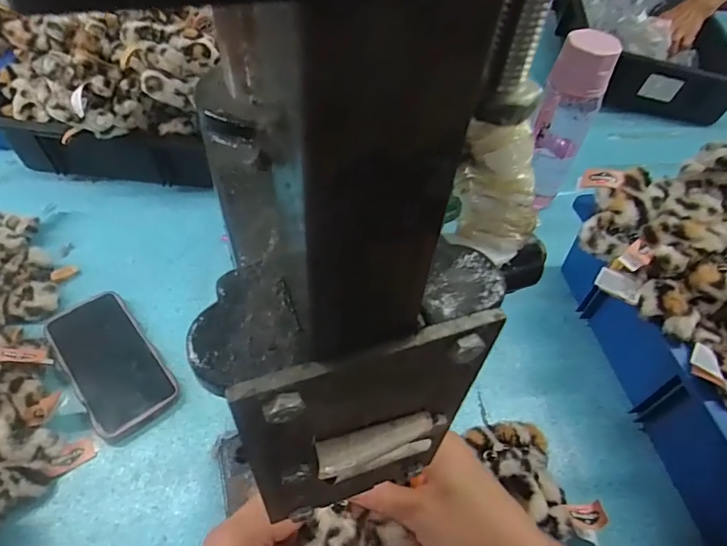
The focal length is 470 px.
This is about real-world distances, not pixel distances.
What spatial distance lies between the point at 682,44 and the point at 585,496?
1.004 meters

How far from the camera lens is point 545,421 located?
492mm

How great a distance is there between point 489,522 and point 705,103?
94.5 cm

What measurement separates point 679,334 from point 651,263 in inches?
2.73

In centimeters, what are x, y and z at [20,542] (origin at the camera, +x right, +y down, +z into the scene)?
(-28.7, 22.5, 39.2)

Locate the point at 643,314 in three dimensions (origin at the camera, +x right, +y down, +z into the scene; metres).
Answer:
(0.260, 0.038, 0.435)

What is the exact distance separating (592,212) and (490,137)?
38.7cm

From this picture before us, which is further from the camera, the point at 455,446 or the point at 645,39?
the point at 645,39

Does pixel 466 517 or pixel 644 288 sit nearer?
pixel 466 517

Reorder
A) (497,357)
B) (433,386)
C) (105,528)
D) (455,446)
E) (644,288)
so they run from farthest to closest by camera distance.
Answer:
(497,357) > (644,288) > (105,528) > (455,446) > (433,386)

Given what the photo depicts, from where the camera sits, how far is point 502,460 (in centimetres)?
43.3

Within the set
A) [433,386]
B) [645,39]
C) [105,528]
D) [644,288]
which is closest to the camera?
[433,386]

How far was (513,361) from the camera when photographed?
1.756ft

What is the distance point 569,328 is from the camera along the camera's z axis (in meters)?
0.570

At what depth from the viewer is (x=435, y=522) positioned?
0.921 ft

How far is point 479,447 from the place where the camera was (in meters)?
0.439

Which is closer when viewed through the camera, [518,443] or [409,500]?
[409,500]

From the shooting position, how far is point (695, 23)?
0.987m

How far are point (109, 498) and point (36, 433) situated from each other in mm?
87

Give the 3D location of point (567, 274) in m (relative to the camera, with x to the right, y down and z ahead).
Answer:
(0.267, 0.001, 0.613)

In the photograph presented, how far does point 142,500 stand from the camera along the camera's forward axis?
417mm

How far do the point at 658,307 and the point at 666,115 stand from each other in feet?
2.181

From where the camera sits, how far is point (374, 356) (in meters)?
0.126
